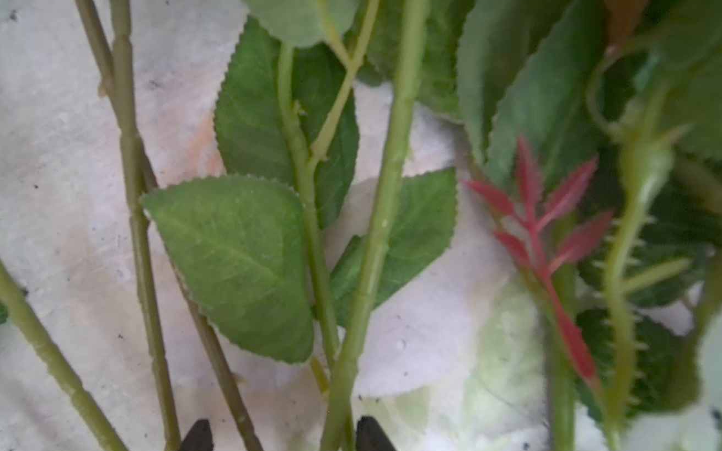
(1) Looking at this photo, what's the depth of pixel x=438, y=224, in centimeters? Roughly is fine. Write numbers in words.
Solution: eleven centimetres
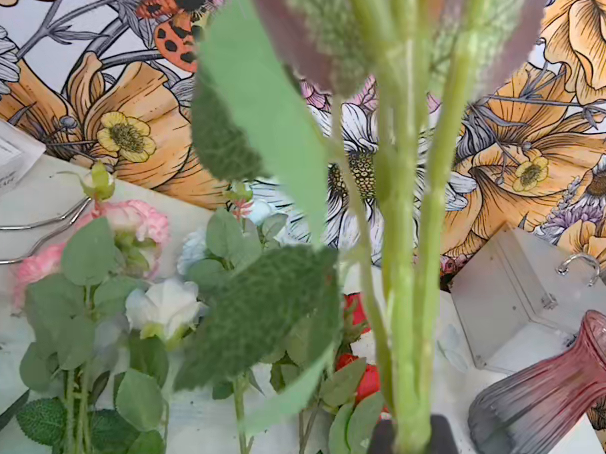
(2) Looking at this photo, what's the depth of pixel x=26, y=72, in centimeters? Roughly is fine. Write numbers in words.
Solution: fifty-one centimetres
